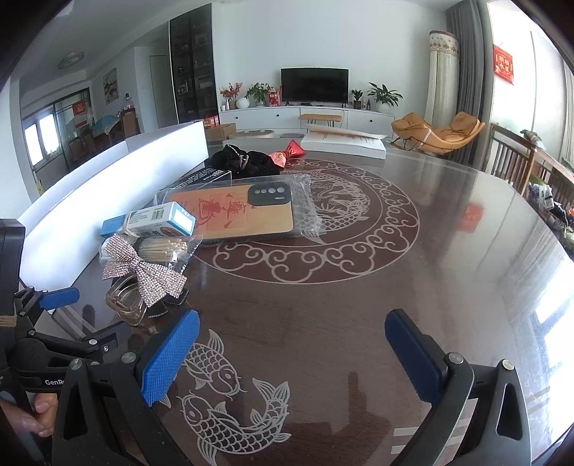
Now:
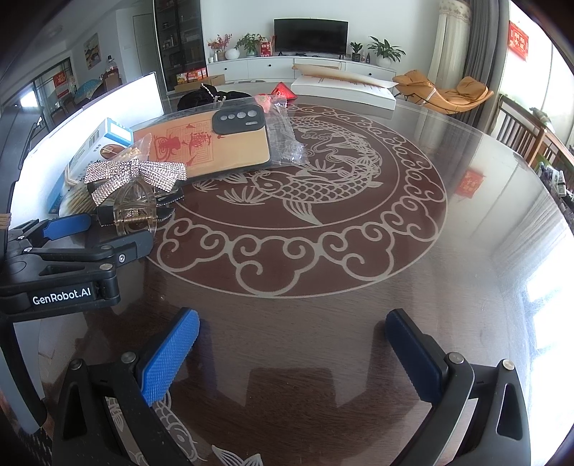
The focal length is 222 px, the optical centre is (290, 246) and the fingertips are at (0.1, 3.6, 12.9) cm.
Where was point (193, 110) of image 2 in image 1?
[232, 180]
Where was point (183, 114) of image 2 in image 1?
[224, 184]
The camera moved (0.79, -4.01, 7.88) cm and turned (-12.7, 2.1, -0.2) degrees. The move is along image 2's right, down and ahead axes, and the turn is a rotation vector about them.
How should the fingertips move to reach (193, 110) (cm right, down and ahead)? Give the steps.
Match in image 1: (232, 180)
Lens distortion: too large to triangulate
Depth by eye ≈ 19.1 cm
Right of the camera ≈ -10.5 cm
Down from the camera ≈ -14.8 cm
Offset = (right, down, depth) - fingertips = (-10.5, -14.8, 19.1) - (0.1, 3.6, 12.9) = (-10.6, -18.4, 6.2) cm
Between the fingers? no
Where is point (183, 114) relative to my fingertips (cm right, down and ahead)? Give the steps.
Match in image 1: (224, 184)
Lens distortion: too large to triangulate
Depth by eye ≈ 18.6 cm
Right of the camera ≈ -11.4 cm
Down from the camera ≈ -14.1 cm
Offset = (right, down, depth) - fingertips = (-11.4, -14.1, 18.6) - (0.1, 3.6, 12.9) = (-11.5, -17.7, 5.7) cm
Between the fingers? no
